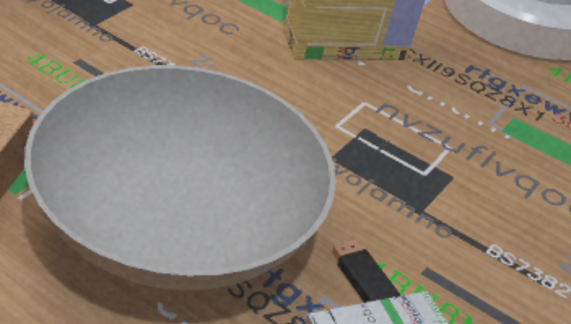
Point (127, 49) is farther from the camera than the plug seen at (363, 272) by 5.2 inches.
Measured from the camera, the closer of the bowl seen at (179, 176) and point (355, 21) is the bowl seen at (179, 176).
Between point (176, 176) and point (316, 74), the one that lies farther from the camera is point (316, 74).
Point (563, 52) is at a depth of 26.6 inches.
